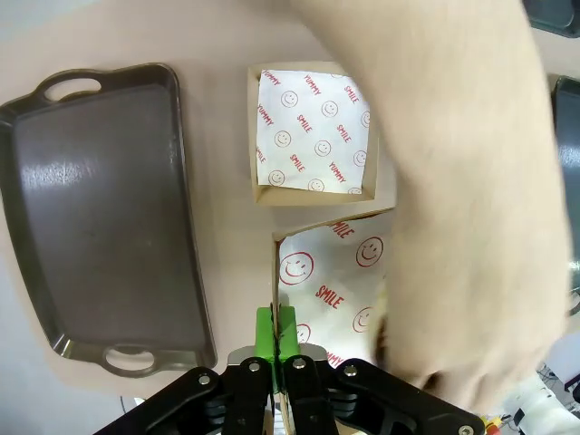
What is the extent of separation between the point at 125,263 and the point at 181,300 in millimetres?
88

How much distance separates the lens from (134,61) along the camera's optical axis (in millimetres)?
315

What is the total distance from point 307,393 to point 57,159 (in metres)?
0.406

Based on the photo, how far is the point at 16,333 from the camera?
0.422 metres

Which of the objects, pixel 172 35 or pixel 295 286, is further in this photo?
pixel 172 35

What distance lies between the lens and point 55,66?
0.305 meters

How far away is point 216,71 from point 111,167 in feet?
0.541

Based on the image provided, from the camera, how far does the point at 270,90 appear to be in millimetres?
335

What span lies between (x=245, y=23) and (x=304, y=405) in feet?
1.173

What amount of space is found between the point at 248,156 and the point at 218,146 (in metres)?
0.035

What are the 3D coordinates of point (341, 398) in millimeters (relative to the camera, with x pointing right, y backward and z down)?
(18, -94, 55)

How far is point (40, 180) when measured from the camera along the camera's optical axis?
13.56 inches

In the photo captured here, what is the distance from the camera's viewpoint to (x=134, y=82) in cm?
31.5

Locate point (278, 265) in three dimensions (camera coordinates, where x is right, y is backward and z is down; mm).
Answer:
(-2, -141, 18)

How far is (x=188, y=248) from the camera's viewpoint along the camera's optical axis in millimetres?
384

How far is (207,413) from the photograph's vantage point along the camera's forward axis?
91 mm

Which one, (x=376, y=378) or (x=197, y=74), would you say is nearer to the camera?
(x=376, y=378)

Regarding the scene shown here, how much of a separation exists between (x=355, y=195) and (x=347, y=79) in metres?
0.132

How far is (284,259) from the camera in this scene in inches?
5.64

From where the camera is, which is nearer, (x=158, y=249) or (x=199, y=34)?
(x=199, y=34)

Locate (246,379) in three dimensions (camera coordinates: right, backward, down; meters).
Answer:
(-0.012, -0.095, 0.049)

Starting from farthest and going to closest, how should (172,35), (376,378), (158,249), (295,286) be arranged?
(158,249), (172,35), (295,286), (376,378)

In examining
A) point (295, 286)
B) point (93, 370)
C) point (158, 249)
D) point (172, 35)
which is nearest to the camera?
point (295, 286)
